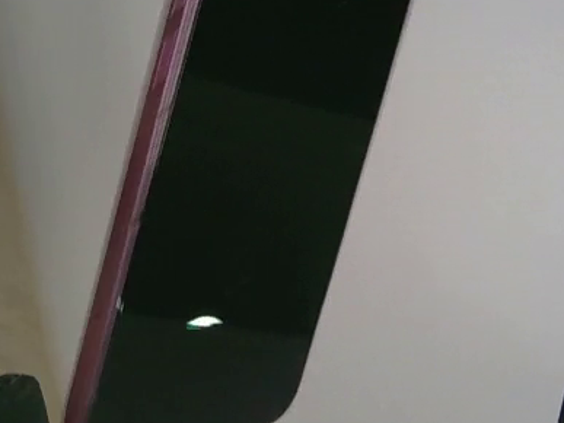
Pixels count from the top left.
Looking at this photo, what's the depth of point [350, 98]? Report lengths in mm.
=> Roughly 138 millimeters from the viewpoint.
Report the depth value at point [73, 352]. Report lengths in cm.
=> It's about 60.0 centimeters away.
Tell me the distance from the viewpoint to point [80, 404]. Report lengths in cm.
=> It's roughly 11.0 centimeters from the lens.
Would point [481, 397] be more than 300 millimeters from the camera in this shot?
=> Yep.
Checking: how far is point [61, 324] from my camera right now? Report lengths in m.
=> It's roughly 0.600 meters from the lens.
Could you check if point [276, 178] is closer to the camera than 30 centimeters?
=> Yep.
